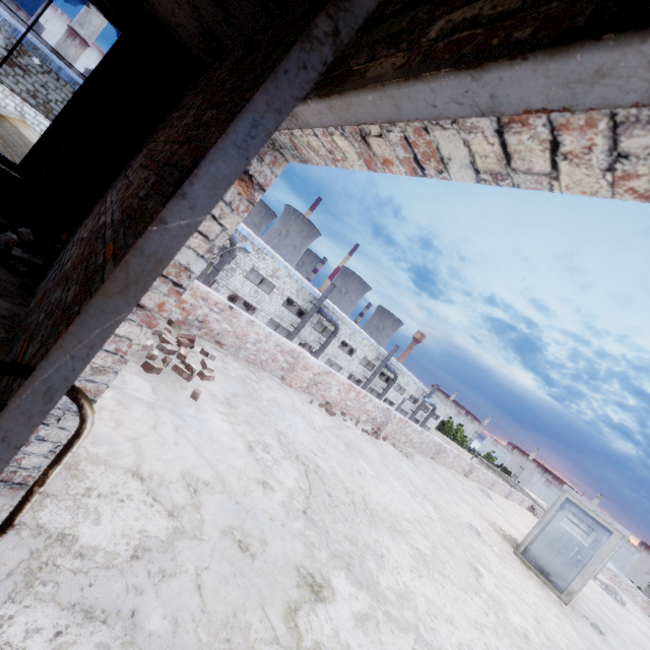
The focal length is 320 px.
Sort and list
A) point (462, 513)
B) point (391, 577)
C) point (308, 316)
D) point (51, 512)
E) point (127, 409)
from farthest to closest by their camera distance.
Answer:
point (308, 316) → point (462, 513) → point (391, 577) → point (127, 409) → point (51, 512)

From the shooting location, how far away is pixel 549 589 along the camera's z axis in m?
8.05

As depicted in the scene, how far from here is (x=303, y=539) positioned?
2975 mm

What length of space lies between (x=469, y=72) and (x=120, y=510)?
8.50 ft

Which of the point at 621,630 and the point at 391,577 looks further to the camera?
the point at 621,630

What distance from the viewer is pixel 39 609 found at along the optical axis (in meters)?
1.35

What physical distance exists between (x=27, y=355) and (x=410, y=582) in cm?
422

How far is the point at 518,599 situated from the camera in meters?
5.76

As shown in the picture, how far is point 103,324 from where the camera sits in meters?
0.48

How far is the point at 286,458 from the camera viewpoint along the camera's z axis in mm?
4164

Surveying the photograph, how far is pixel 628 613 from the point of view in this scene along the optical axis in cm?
1476

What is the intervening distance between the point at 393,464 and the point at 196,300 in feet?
19.4

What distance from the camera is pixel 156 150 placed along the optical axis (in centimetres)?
291

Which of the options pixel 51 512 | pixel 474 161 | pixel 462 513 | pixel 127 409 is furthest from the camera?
pixel 462 513

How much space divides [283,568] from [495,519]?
1205cm

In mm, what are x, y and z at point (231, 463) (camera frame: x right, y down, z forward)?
(-928, 1370, 3211)

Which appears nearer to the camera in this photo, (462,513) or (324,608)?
(324,608)

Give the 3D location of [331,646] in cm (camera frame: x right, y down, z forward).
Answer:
(4, 218, 220)

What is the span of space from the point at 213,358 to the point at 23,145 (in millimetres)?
14630

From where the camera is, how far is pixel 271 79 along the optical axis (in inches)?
18.0

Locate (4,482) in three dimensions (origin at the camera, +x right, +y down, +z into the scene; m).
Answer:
(-1.61, 0.79, 1.64)

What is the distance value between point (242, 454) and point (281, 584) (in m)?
1.37

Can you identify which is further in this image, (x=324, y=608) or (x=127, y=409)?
(x=127, y=409)
